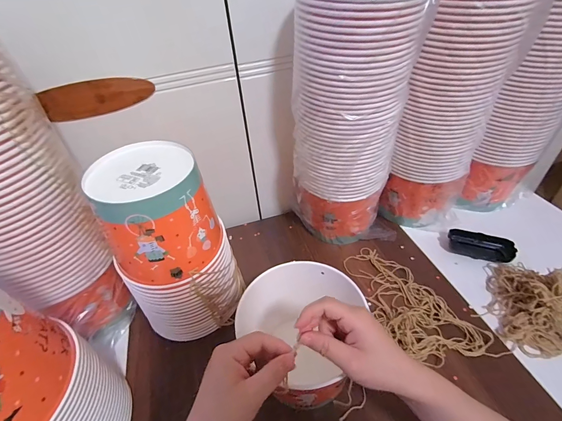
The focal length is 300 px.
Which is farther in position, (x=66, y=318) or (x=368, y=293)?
(x=368, y=293)

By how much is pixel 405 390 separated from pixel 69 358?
0.341 meters

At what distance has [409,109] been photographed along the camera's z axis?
488mm

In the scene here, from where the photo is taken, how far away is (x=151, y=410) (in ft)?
1.405

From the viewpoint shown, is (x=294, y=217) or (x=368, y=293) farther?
(x=294, y=217)

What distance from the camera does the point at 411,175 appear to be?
0.557 meters

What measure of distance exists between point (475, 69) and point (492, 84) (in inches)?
1.62

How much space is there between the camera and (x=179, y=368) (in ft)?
1.553

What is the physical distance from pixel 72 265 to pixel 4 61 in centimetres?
25.0

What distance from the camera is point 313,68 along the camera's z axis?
403 millimetres

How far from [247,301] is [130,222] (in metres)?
0.174

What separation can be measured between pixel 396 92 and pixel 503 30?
0.147 m

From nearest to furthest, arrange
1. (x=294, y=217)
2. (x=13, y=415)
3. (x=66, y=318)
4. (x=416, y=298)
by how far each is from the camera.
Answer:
(x=13, y=415) < (x=66, y=318) < (x=416, y=298) < (x=294, y=217)

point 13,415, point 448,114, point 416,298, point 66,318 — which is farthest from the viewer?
point 416,298

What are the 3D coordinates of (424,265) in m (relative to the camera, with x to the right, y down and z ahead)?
(0.277, 0.106, 0.586)

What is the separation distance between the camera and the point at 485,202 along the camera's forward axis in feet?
2.198

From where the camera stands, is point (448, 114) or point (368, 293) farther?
point (368, 293)

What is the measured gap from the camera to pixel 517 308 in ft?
1.601

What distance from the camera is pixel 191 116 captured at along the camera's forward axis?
0.661 m

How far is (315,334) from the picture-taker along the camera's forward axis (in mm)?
291

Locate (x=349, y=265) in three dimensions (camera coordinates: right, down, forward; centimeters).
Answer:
(13.3, 10.7, 59.2)

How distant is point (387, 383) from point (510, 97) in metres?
0.498

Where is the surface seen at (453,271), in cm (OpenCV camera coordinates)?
(32.2, 11.5, 56.8)
